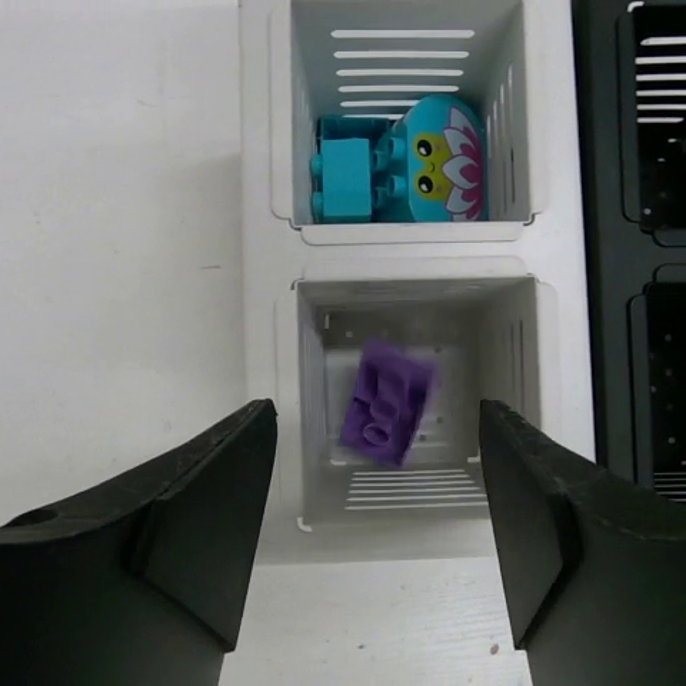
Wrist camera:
Tell me how much farther the gripper must advance to line up with the purple lego at column 383, row 429. (Unit: cm) Leave out the unit.
4.5
